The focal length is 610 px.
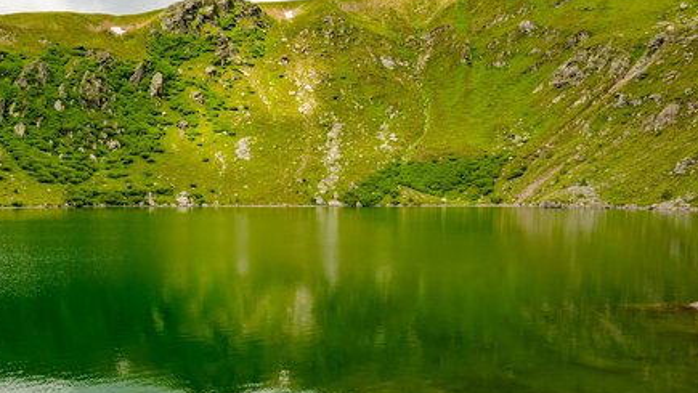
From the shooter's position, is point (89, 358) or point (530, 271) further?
point (530, 271)

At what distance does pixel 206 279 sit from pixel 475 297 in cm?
2638

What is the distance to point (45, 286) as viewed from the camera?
54.9 meters

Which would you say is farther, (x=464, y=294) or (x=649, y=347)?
(x=464, y=294)

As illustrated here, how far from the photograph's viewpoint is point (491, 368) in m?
37.7

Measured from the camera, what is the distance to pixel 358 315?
49.4 m

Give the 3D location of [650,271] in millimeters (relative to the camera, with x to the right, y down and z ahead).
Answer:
(30561, 8717, 73047)

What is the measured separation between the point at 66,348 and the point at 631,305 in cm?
4524

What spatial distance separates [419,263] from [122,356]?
47289mm

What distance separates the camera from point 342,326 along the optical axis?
45.8 m

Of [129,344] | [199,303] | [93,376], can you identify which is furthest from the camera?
[199,303]

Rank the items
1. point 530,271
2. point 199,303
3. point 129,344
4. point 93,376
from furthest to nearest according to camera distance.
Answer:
point 530,271
point 199,303
point 129,344
point 93,376

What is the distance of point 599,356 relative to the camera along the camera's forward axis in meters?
40.9

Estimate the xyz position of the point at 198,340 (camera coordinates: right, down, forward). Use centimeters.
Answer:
(-1055, 1016, 4039)

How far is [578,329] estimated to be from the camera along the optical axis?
1868 inches

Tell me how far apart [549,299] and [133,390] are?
39362mm

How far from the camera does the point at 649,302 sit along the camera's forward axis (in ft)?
188

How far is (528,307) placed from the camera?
5417 cm

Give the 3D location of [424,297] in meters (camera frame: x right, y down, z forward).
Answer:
(6.18, 9.42, 56.95)

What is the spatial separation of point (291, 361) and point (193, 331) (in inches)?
384

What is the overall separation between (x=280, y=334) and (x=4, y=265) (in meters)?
42.5

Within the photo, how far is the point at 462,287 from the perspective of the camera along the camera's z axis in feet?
204

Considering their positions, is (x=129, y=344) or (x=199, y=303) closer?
(x=129, y=344)
